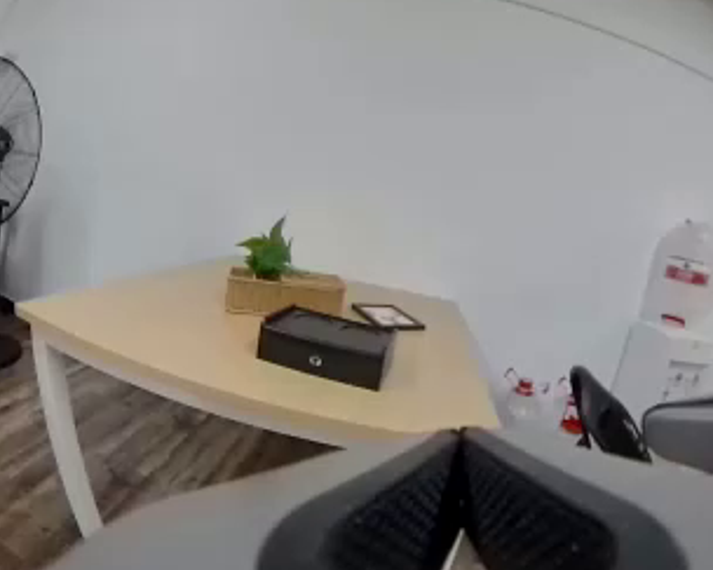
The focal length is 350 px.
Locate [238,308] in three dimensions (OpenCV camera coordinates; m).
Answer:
(-0.298, 0.060, 0.904)

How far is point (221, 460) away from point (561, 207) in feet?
5.724

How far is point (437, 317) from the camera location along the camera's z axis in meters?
1.177

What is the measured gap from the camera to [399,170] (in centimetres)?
140.8

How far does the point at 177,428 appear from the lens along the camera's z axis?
147.6cm

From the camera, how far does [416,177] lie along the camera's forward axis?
1400 millimetres

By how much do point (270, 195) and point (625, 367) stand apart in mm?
1809

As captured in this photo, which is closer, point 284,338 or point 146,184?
point 284,338

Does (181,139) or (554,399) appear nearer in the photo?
(554,399)

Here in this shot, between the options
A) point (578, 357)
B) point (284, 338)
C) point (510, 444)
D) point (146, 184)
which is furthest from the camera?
point (146, 184)

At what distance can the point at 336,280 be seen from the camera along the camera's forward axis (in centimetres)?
102.4

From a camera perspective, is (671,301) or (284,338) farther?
(671,301)

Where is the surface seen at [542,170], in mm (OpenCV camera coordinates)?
(772, -491, 1298)

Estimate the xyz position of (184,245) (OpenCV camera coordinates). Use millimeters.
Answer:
(-812, -177, 1646)

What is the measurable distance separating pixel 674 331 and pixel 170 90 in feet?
8.327

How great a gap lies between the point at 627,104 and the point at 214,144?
1.897 metres

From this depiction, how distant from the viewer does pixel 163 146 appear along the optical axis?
159.2 centimetres

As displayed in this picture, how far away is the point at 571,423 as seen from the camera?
3.315ft

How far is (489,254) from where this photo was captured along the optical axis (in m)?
1.396

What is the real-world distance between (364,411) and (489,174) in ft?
3.782

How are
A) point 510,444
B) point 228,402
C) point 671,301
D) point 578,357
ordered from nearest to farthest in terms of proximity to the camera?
point 510,444 < point 228,402 < point 671,301 < point 578,357

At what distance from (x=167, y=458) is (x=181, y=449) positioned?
73mm

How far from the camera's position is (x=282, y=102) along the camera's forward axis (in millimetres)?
1451
